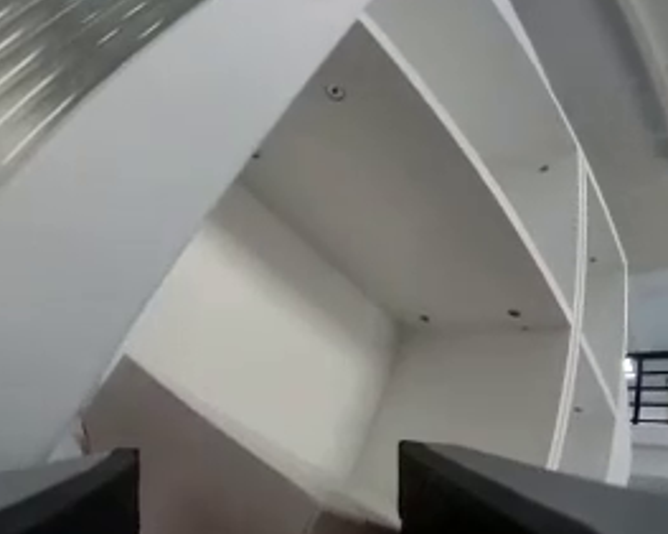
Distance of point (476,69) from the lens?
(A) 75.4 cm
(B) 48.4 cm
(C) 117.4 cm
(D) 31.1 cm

B

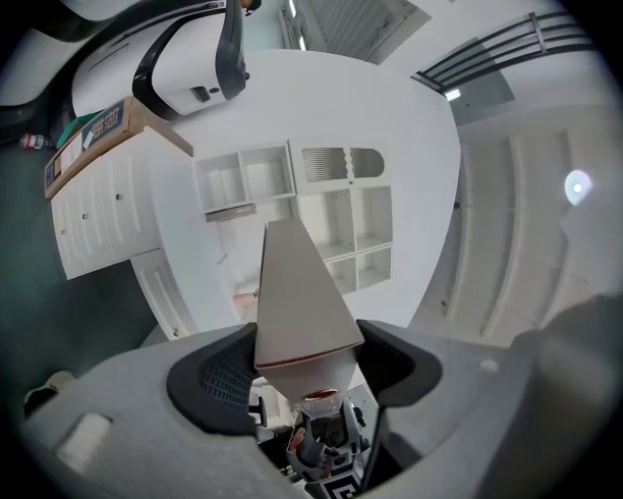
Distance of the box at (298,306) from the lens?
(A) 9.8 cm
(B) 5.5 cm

A

